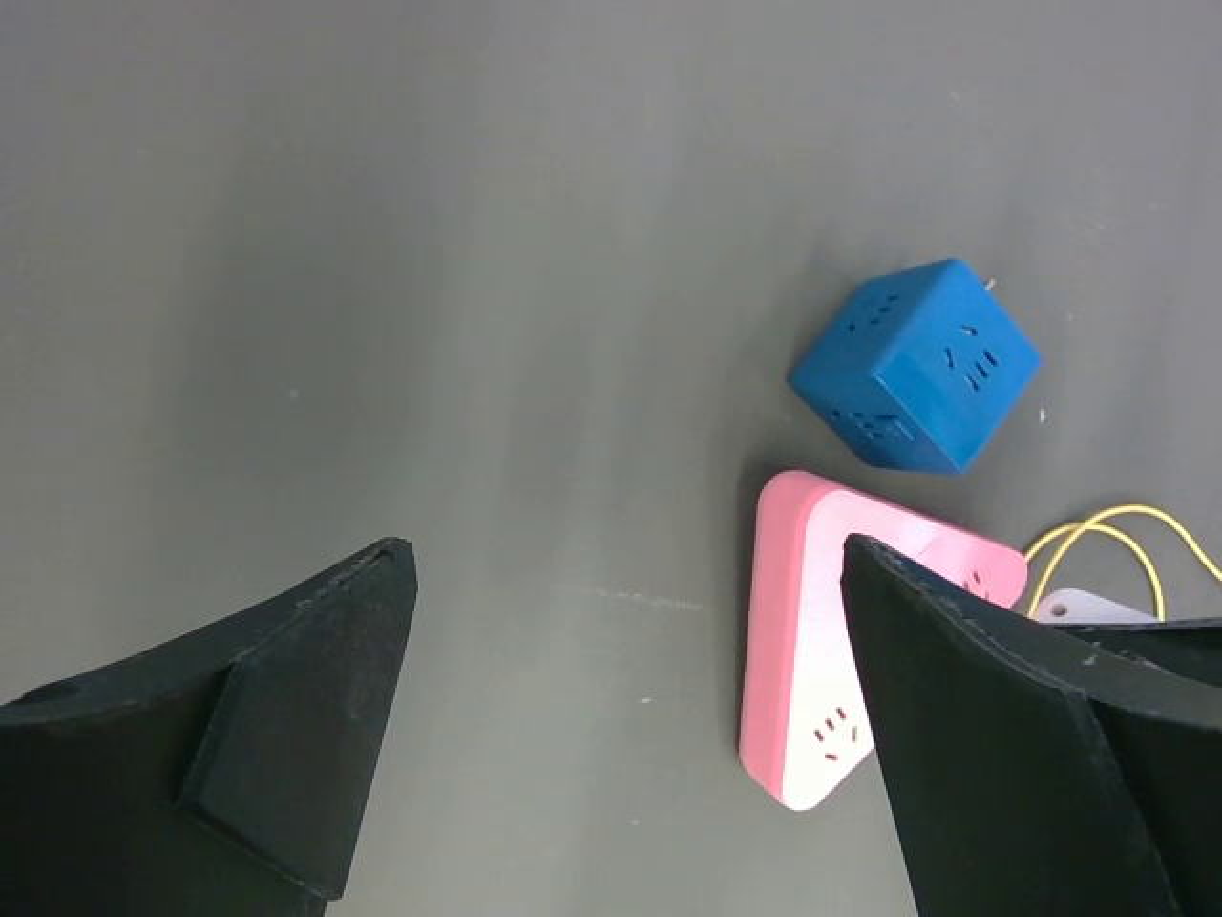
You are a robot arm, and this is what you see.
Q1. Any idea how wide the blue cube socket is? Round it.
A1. 3 in

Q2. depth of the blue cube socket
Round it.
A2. 11 in

